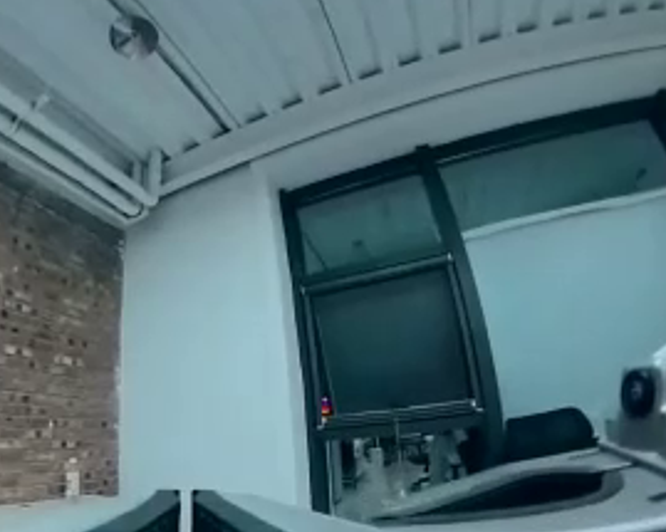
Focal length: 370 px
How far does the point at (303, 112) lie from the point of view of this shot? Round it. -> About 2.3 metres.
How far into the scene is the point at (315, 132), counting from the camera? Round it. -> About 2.3 metres.
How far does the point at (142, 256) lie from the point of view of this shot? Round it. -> About 2.3 metres.
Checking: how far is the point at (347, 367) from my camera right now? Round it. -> About 2.1 metres.
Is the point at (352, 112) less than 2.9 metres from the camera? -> Yes.
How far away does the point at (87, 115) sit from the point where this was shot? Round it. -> About 1.9 metres.
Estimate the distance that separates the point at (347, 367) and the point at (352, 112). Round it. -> About 1.4 metres.
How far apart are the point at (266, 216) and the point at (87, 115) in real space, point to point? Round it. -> About 1.3 metres.
